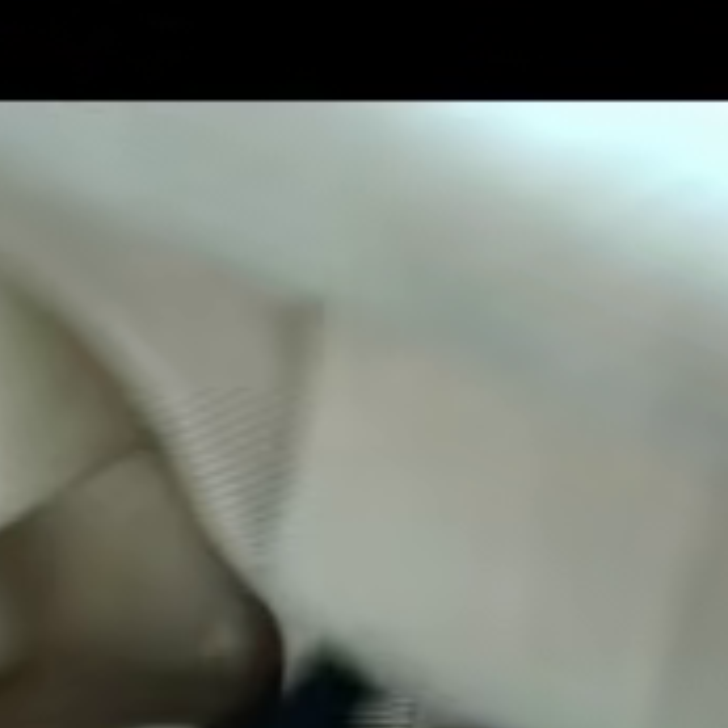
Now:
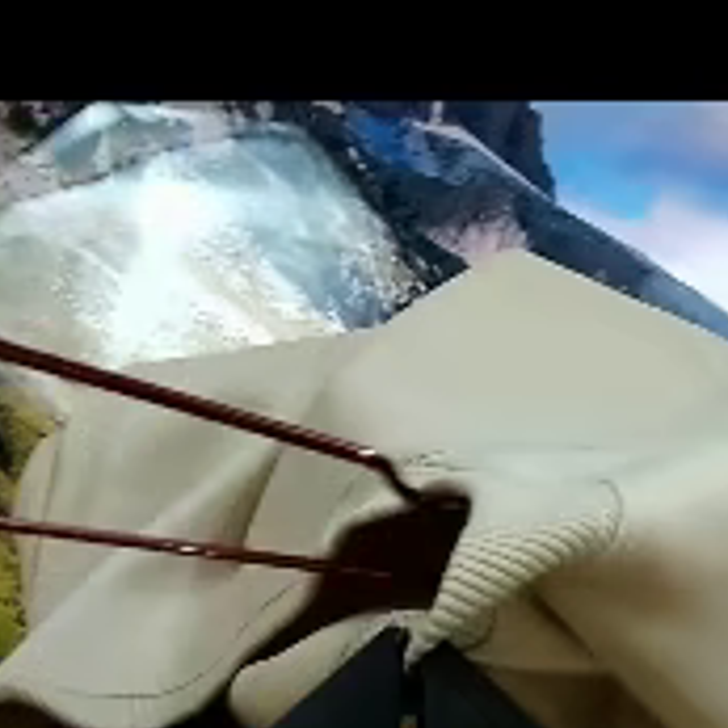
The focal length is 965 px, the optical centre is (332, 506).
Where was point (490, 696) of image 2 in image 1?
on the gripper
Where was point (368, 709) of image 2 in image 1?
on the gripper
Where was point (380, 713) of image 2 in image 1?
on the gripper
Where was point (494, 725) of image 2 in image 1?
on the gripper
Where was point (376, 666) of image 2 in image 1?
on the gripper
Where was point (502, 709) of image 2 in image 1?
on the gripper
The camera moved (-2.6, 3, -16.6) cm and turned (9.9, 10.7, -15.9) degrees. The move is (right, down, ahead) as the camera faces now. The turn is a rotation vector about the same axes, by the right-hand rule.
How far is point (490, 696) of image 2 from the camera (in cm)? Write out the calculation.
Same point in image 1: it moves with the camera, so can't triangulate
Depth by eye ≈ 13.3 cm
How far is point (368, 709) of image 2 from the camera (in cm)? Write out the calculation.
Same point in image 1: it moves with the camera, so can't triangulate
Depth by eye ≈ 12.9 cm
